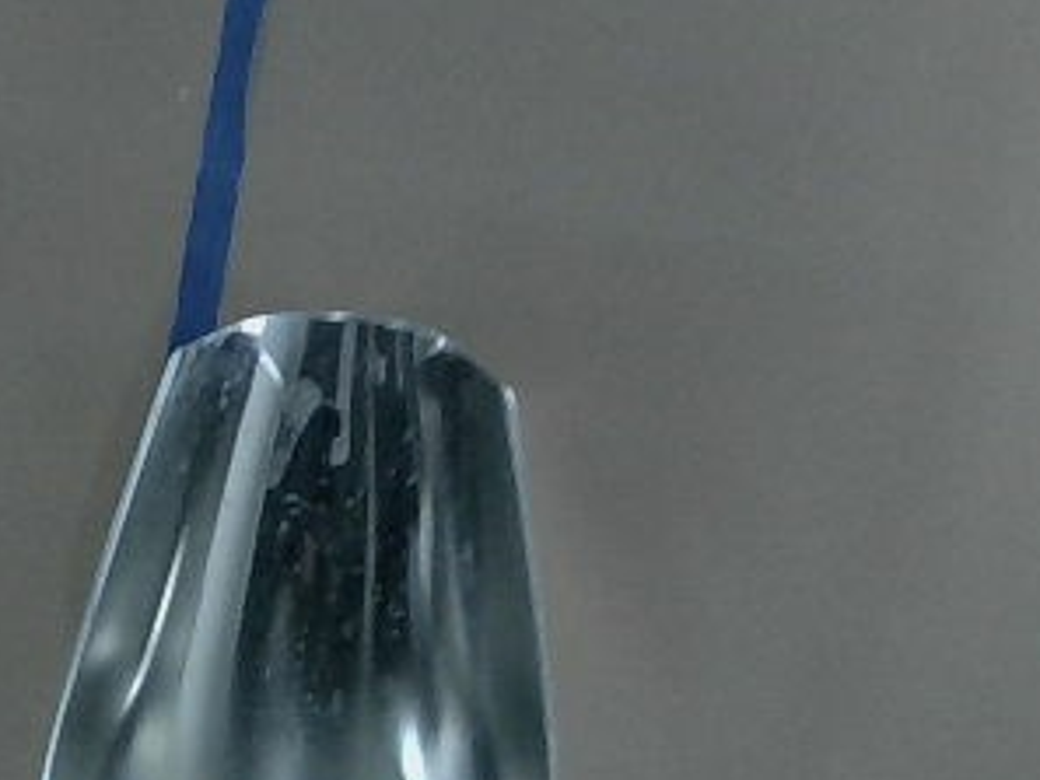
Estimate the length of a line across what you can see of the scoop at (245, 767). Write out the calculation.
Actual size ≈ 10.2 cm
Edge pixels: (47, 767), (548, 767)
Size in pixels = 548 - 47 = 501 px
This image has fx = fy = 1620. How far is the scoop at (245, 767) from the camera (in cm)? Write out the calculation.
Distance = focal length * actual size / size in pixels = 1620 * 10.2 / 501 = 33.0 cm
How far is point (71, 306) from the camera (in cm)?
35.2
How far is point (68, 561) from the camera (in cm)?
35.2
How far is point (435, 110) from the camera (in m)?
0.348
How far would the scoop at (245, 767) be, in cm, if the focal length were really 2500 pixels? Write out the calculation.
Distance = focal length * actual size / size in pixels = 2500 * 10.2 / 501 = 50.9 cm
